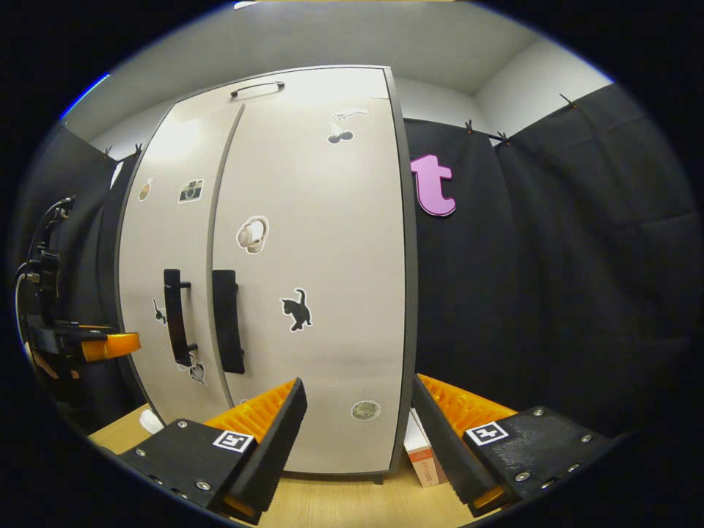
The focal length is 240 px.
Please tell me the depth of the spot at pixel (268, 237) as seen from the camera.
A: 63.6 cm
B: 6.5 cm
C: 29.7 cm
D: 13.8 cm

C

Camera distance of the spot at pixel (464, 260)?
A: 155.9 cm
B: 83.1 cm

B

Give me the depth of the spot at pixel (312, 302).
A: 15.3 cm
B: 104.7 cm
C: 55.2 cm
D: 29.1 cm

D

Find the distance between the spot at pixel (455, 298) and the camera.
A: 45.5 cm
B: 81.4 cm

B

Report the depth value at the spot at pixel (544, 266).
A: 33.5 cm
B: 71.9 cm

B

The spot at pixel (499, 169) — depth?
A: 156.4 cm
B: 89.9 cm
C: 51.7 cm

B

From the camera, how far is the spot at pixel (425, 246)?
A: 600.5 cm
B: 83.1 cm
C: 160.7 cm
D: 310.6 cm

B

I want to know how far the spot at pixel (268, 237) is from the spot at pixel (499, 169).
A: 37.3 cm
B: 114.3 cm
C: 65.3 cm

B

